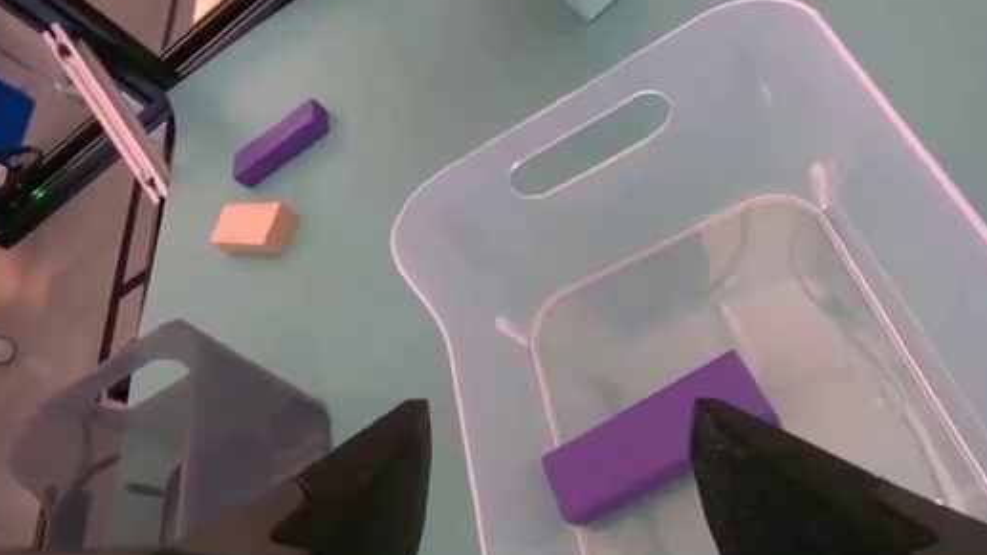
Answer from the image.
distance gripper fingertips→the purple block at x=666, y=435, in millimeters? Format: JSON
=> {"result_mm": 98}
